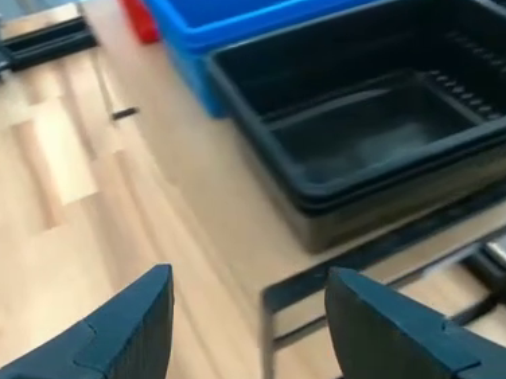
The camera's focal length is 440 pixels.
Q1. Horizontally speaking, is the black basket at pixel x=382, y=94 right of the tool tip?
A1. Yes

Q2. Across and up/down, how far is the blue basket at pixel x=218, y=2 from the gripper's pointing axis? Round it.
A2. The gripper should go 1 centimetre left and 9 centimetres up.

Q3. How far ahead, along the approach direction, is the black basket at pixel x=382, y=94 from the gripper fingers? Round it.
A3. Around 18 centimetres forward.

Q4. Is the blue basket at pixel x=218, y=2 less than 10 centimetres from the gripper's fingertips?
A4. No

